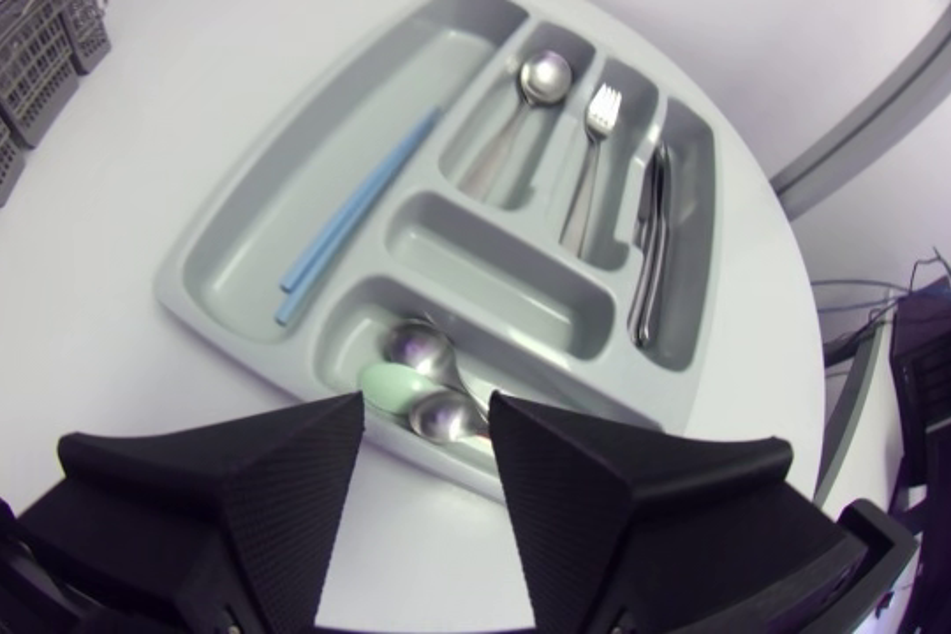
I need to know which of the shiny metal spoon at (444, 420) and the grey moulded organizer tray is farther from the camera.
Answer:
The grey moulded organizer tray
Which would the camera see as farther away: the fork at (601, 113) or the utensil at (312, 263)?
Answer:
The fork
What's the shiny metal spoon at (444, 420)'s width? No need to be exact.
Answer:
0.03m
